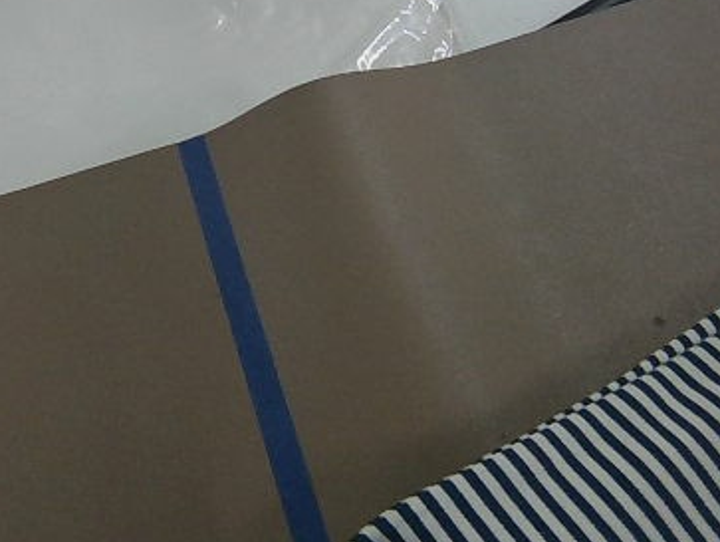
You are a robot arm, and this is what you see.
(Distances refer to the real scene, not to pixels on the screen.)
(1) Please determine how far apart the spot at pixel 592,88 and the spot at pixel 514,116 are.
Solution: Approximately 3.0 cm.
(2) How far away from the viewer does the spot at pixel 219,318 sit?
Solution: Approximately 29.9 cm.
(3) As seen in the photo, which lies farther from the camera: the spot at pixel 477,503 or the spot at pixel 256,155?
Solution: The spot at pixel 256,155.
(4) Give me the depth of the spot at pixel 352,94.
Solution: Approximately 33.0 cm.
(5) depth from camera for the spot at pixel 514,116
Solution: Approximately 32.8 cm.
